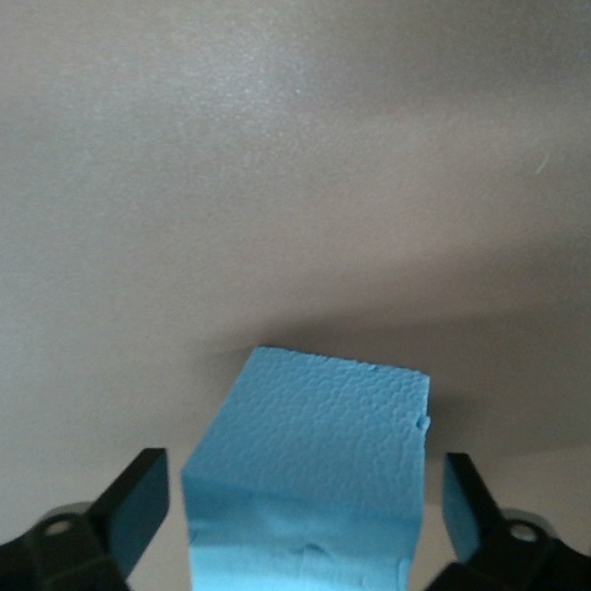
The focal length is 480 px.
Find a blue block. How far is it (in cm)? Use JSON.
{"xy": [303, 474], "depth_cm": 11.4}
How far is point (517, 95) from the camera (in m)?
0.112
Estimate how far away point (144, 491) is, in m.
0.133
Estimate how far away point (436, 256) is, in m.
0.133
